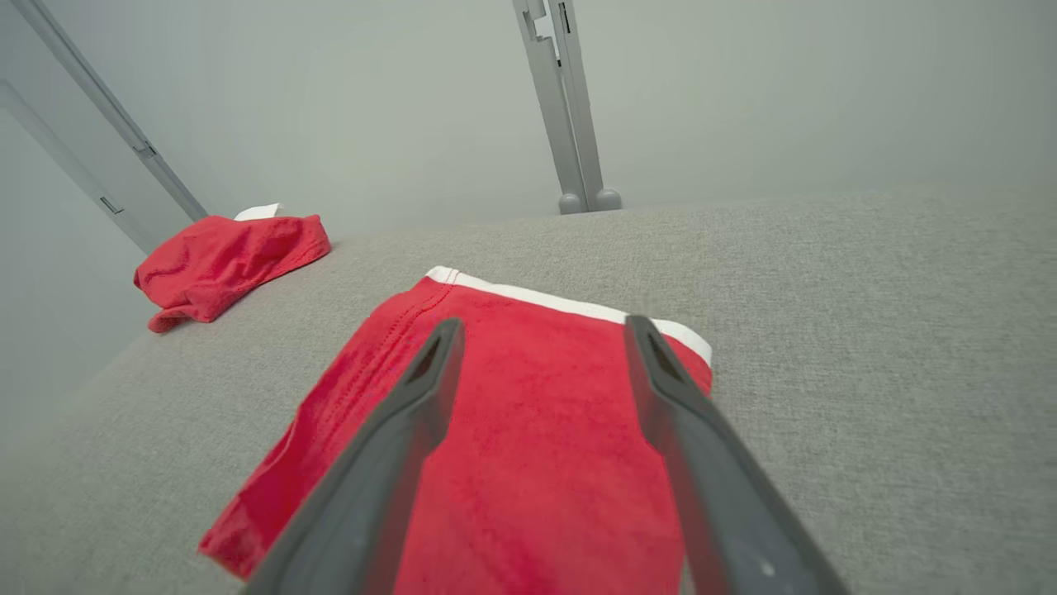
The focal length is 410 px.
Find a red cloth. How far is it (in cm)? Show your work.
Location: (225, 254)
Edge pixels: (153, 301), (296, 217)
Apparent size = sqrt((296 - 153)^2 + (301 - 217)^2) = 166 px
Physical size: about 18.4 cm
Distance from the camera = focal length * physical size / apparent size = 410 * 18.4 / 166 = 45.4 cm
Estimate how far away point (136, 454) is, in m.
0.281
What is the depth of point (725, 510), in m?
0.061
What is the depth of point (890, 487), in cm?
14.2
